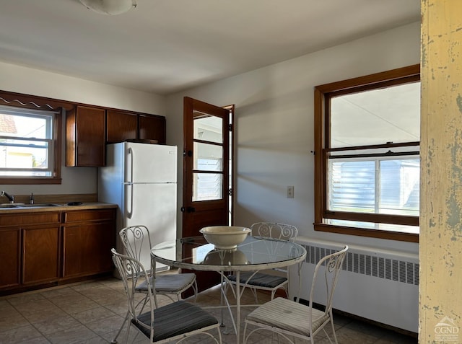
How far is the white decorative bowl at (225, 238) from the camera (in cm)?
220.7
